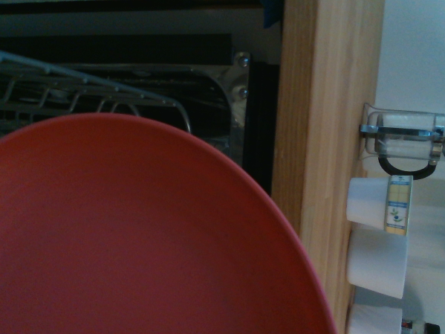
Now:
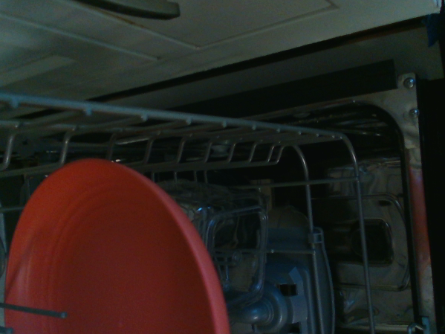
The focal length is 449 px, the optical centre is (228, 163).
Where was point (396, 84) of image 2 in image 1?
[231, 61]
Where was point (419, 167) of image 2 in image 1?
[241, 147]
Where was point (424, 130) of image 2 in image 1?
[249, 111]
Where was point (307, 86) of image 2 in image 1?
[148, 44]
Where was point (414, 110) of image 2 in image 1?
[244, 90]
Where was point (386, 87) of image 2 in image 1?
[222, 61]
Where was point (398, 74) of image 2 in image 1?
[235, 50]
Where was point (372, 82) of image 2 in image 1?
[209, 54]
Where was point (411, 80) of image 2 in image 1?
[245, 59]
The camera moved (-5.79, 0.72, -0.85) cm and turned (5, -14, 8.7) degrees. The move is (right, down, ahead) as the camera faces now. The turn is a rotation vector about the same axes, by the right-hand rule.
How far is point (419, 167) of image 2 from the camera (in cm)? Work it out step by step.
In image 1: (241, 147)
Lens distortion: small
Without the rotation = (241, 147) rotated by (-5, 14, -8.7) degrees = (354, 176)
Shift in x = 354 - 419 = -65 px
Pixels from centre = 354 - 228 = 126 px
Depth = (focal length * move right - pixels from centre * move ahead) / shift = (449 * (-5.79) - 126 * (-0.85)) / (-65) = (-2599.71 - (-107.1)) / (-65) = -2492.61 / (-65) = 38.3 cm
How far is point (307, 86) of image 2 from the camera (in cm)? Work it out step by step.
In image 1: (148, 44)
Lens distortion: small
Without the rotation = (148, 44) rotated by (-5, 14, -8.7) degrees = (245, 92)
Shift in x = 245 - 307 = -62 px
Pixels from centre = 245 - 228 = 17 px
Depth = (focal length * move right - pixels from centre * move ahead) / shift = (449 * (-5.79) - 17 * (-0.85)) / (-62) = (-2599.71 - (-14.45)) / (-62) = -2585.26 / (-62) = 41.7 cm
